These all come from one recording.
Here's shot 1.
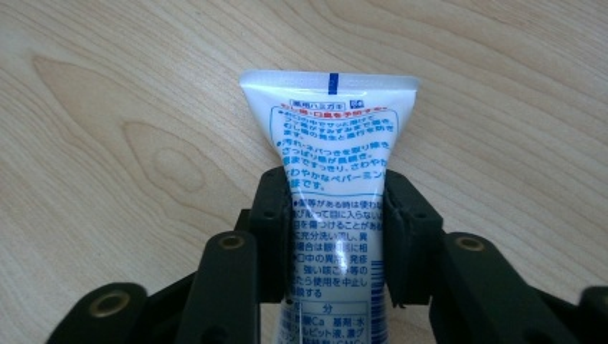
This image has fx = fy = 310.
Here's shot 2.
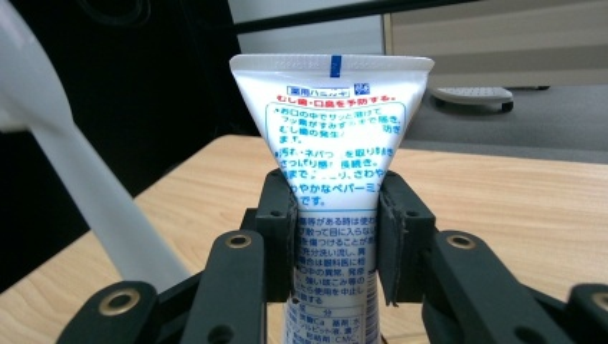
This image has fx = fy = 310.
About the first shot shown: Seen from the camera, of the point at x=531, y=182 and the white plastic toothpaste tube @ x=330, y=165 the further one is the point at x=531, y=182.
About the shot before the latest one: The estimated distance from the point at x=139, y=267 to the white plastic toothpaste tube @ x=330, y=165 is eighty-six millimetres.
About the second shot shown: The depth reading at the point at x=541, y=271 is two hundred thirty-three millimetres.
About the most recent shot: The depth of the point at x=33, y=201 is eight hundred sixty-three millimetres.
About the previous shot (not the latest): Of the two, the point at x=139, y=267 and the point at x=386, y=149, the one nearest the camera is the point at x=386, y=149.
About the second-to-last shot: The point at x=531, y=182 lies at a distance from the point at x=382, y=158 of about seventy-two millimetres.
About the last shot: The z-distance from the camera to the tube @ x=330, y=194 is eighty-eight millimetres.
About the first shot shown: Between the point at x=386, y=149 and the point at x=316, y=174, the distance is twenty-one millimetres.
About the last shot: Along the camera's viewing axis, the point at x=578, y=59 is nine hundred eighty-four millimetres out.
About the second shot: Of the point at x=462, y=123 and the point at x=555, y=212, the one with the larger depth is the point at x=462, y=123.
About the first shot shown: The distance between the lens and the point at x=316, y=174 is eighty-seven millimetres.
